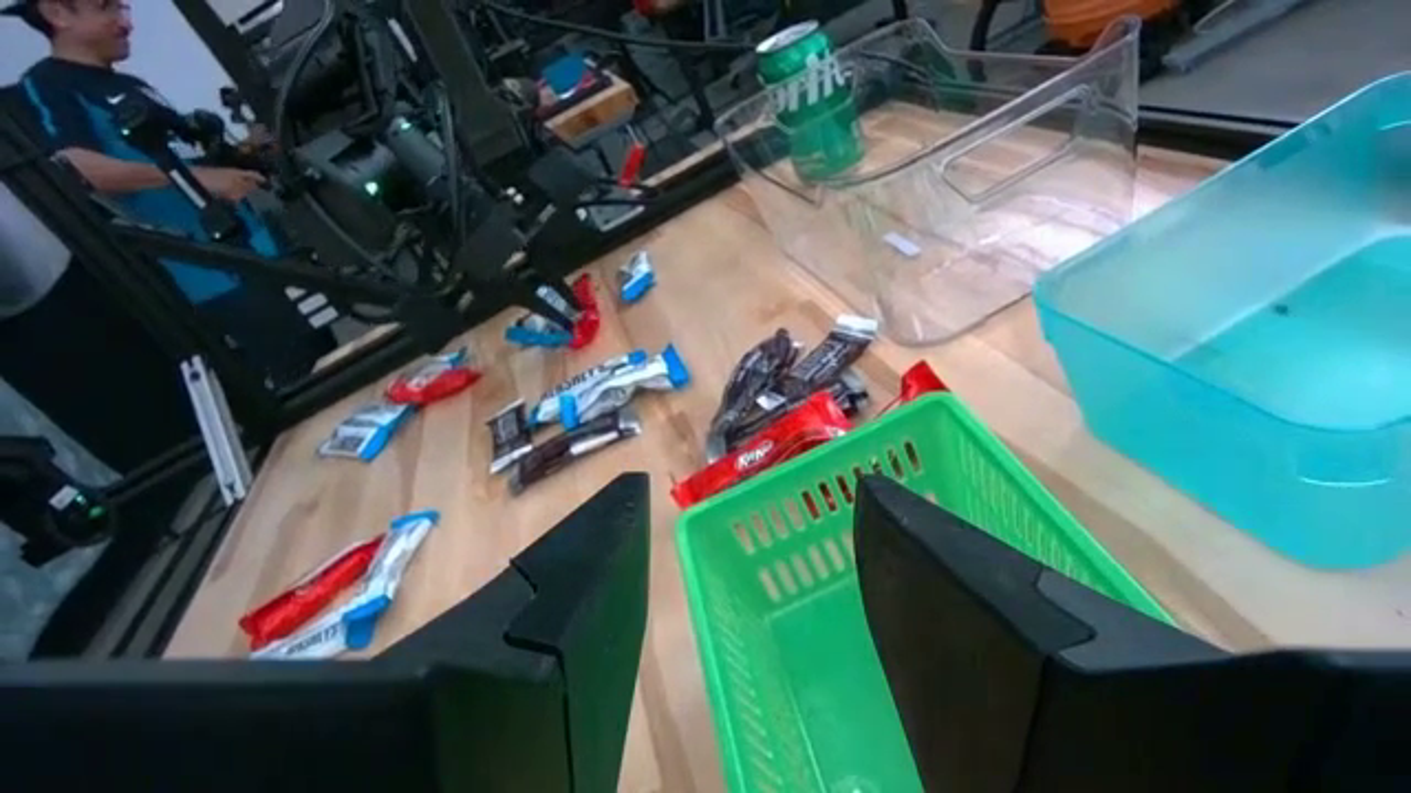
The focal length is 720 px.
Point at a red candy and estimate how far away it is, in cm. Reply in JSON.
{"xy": [816, 421], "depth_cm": 34.7}
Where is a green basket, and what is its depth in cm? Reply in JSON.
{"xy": [810, 736], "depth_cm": 23.9}
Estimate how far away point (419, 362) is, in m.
0.733
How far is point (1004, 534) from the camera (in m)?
0.241
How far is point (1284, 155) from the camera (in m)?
0.281
